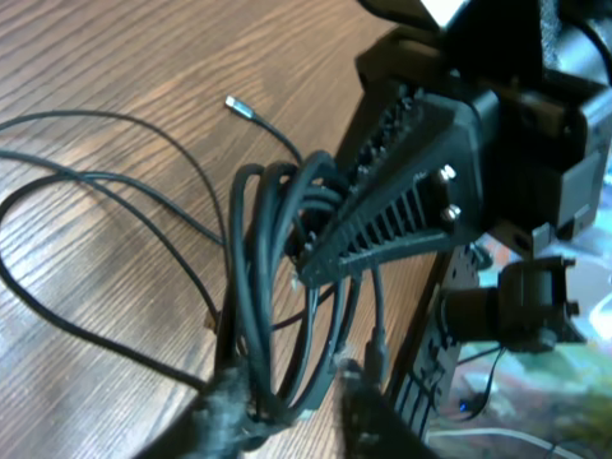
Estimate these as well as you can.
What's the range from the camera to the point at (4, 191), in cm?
Seen from the camera, the point at (4, 191) lies at a depth of 25.1 cm.
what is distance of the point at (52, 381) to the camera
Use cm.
Looking through the camera, the point at (52, 381) is about 24.6 cm away.
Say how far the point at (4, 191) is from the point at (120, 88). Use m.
Measured point to point, the point at (4, 191) and the point at (120, 88) are 0.116 m apart.
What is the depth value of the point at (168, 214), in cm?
The point at (168, 214) is at a depth of 32.2 cm.
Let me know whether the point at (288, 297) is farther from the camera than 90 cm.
no
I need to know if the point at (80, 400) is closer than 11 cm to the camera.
no
